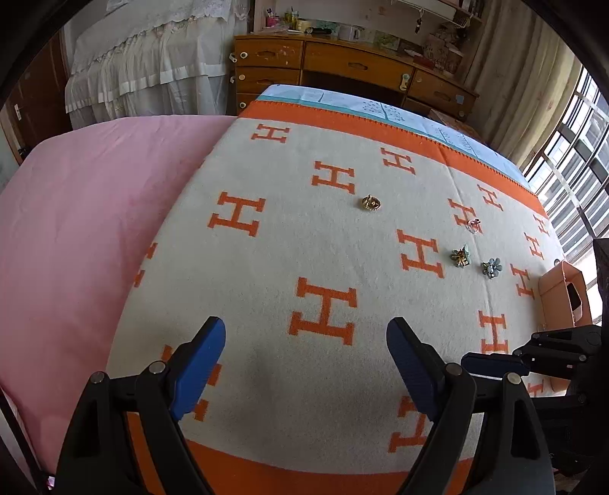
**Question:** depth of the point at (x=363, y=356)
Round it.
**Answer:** around 15cm

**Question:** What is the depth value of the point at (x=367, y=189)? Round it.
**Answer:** around 24cm

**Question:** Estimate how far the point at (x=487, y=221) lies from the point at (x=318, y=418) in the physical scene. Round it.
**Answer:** around 31cm

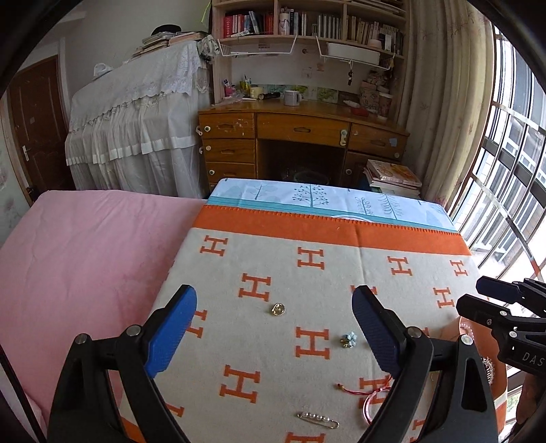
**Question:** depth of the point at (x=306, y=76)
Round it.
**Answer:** around 119cm

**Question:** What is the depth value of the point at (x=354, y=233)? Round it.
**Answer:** around 40cm

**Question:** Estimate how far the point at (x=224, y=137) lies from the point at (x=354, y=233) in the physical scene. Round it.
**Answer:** around 98cm

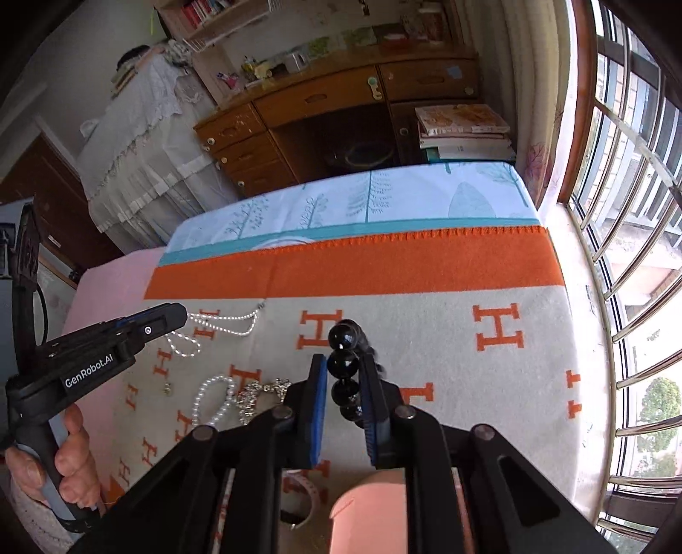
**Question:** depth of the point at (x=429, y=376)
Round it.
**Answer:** around 21cm

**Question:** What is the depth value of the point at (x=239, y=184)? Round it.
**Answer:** around 118cm

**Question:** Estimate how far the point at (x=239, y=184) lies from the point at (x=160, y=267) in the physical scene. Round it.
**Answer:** around 89cm

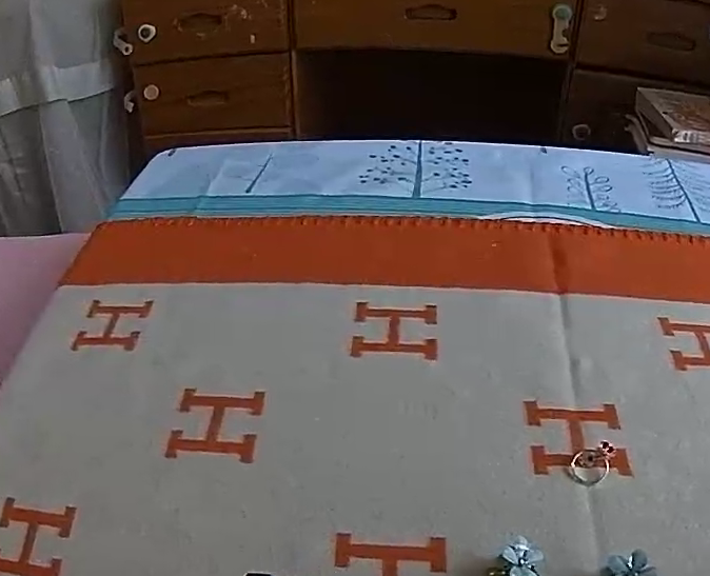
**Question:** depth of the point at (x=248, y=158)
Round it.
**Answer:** around 54cm

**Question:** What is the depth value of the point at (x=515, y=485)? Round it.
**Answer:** around 26cm

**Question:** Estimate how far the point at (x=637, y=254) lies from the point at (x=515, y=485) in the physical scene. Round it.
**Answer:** around 21cm

